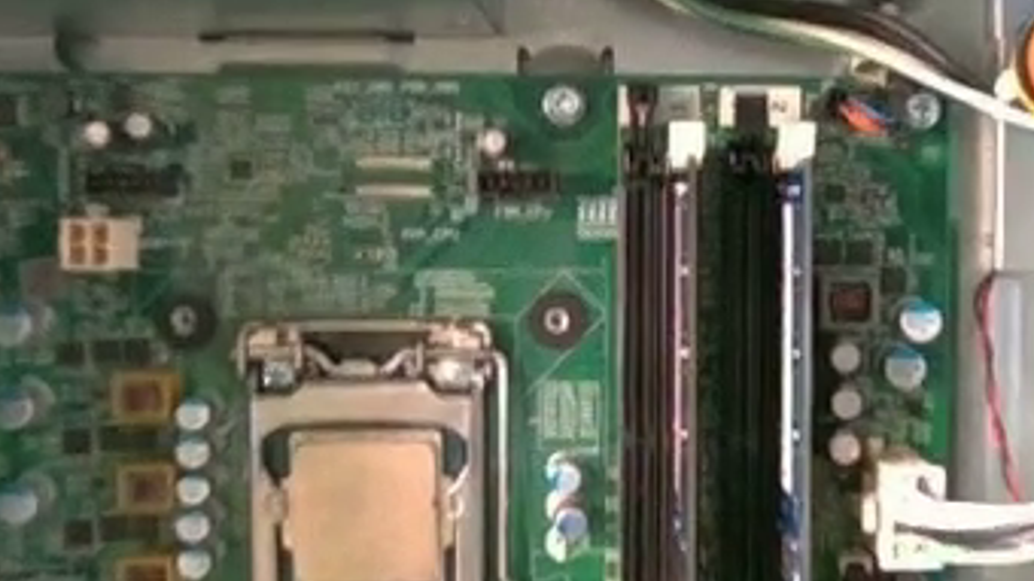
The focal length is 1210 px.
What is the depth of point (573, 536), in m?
0.24
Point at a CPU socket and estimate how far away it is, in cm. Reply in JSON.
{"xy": [372, 418], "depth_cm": 23.9}
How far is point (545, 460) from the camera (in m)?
0.25
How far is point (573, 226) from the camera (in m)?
0.24
